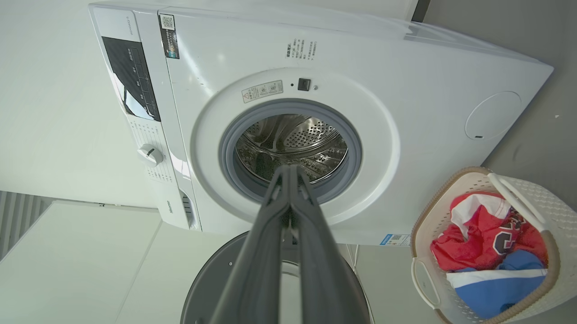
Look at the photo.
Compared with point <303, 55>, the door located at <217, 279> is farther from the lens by 206 mm.
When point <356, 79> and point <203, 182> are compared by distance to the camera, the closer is point <356, 79>.
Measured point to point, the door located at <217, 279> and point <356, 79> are 576 mm apart.
